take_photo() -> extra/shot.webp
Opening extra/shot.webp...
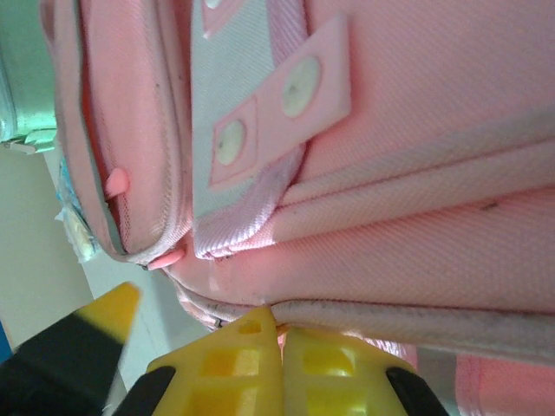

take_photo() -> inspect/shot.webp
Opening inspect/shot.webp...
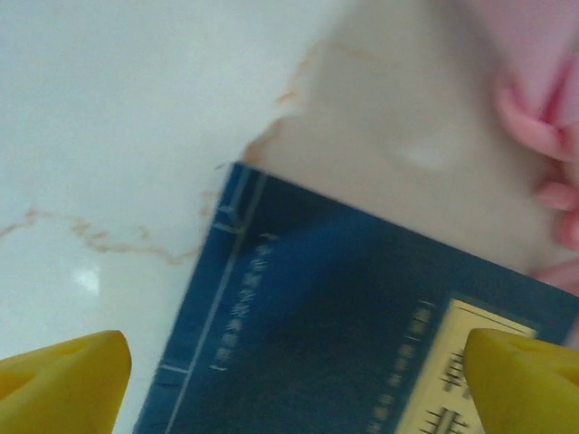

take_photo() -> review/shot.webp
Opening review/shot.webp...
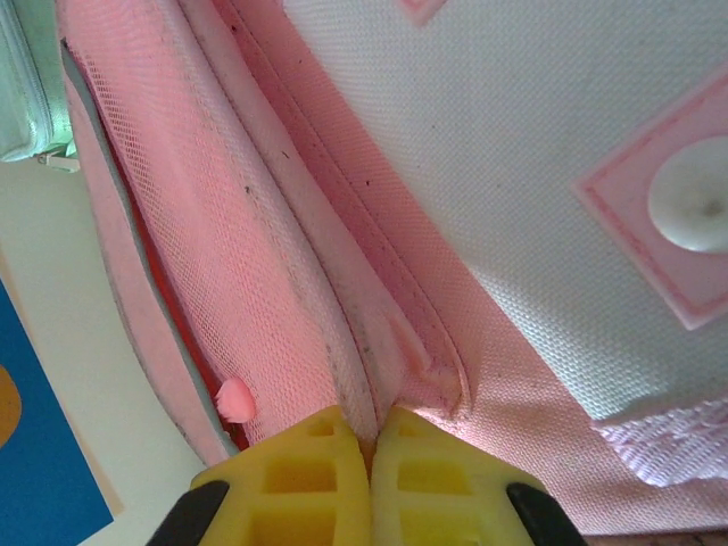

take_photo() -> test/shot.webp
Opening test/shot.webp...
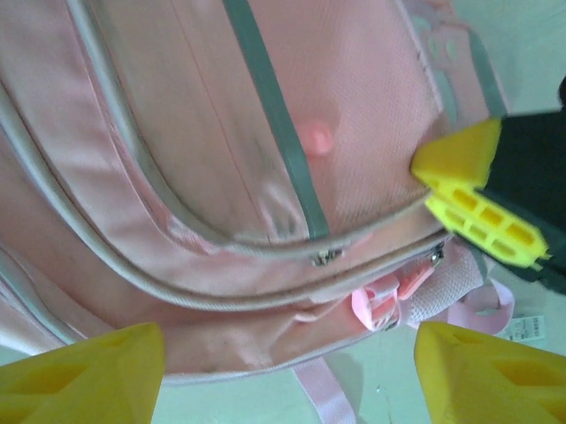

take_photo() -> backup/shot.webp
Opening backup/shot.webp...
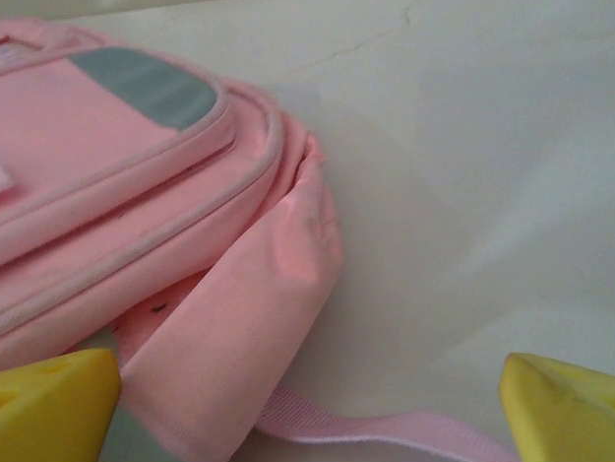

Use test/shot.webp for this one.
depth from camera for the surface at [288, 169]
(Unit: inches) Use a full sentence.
The camera's distance to the surface at [288, 169] comes out to 5.2 in.
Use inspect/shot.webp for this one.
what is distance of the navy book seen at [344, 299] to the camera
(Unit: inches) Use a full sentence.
In camera coordinates, the navy book seen at [344, 299] has a depth of 4.8 in.
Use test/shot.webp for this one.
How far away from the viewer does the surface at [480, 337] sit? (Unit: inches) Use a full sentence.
The surface at [480, 337] sits 3.1 in from the camera.
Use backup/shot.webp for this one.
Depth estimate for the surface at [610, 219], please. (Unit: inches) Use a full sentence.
The depth of the surface at [610, 219] is 6.7 in.
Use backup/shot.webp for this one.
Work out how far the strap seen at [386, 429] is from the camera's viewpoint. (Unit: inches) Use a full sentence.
The strap seen at [386, 429] appears at a camera distance of 5.0 in.
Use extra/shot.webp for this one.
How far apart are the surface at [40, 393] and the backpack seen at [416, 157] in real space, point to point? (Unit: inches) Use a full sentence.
Going straight from the surface at [40, 393] to the backpack seen at [416, 157] covers 9.1 in.
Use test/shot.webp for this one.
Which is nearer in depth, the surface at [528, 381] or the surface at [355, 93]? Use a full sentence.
Of the surface at [528, 381] and the surface at [355, 93], the shallower in depth is the surface at [528, 381].
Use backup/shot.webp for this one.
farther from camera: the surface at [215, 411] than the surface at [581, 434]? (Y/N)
Y
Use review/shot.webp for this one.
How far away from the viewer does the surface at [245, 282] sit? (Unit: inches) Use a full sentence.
Looking through the camera, the surface at [245, 282] is about 3.9 in away.
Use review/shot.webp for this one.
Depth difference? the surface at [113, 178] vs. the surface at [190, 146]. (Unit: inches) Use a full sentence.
The range offset of the surface at [113, 178] beyond the surface at [190, 146] is 1.0 in.
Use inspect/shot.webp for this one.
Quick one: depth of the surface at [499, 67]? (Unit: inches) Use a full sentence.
The distance from the camera to the surface at [499, 67] is 5.2 in.
